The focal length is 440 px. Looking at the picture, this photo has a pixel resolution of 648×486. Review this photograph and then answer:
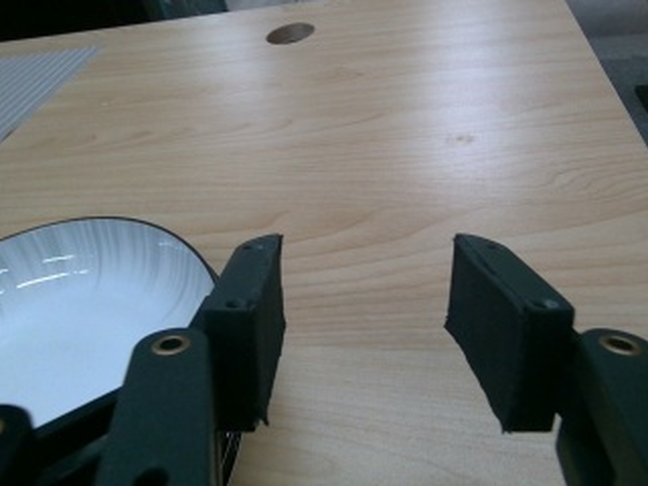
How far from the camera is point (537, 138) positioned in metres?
0.256

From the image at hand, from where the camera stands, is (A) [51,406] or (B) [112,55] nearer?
(A) [51,406]

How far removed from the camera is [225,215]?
0.859 feet

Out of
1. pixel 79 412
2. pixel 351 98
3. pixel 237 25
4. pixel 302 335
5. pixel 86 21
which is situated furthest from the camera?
pixel 86 21

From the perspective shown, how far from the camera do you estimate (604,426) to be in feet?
0.190

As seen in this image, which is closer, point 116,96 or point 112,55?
point 116,96

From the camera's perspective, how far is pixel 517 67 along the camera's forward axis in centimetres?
31.3

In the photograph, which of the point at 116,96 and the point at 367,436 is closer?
the point at 367,436

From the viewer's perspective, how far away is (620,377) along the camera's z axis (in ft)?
0.198

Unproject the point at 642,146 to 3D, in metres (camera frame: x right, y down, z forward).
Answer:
(0.176, -0.053, 0.238)

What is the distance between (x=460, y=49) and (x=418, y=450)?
0.306m

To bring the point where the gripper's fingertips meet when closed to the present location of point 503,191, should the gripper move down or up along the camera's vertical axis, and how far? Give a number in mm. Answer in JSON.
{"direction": "up", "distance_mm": 34}

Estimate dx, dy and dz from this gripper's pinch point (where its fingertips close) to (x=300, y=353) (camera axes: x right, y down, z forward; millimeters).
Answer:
(-21, 42, 79)

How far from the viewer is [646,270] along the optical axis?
0.186 meters

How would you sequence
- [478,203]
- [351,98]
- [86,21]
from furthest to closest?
[86,21]
[351,98]
[478,203]

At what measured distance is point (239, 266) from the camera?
0.089 meters

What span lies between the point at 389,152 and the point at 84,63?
388 mm

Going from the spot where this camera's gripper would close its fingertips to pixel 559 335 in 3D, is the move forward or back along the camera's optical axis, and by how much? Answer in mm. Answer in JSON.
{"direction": "back", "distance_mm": 42}

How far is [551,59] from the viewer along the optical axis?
1.020 feet

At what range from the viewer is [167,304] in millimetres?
182

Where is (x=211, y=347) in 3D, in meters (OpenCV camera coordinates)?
(-0.019, 0.017, 0.073)

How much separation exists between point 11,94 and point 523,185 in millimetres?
499

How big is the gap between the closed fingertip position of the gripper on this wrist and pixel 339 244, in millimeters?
118

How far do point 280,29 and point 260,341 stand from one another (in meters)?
0.437

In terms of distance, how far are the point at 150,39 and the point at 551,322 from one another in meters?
0.538

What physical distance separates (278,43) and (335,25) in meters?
0.058

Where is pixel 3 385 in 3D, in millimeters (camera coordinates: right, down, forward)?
(-134, 60, 185)
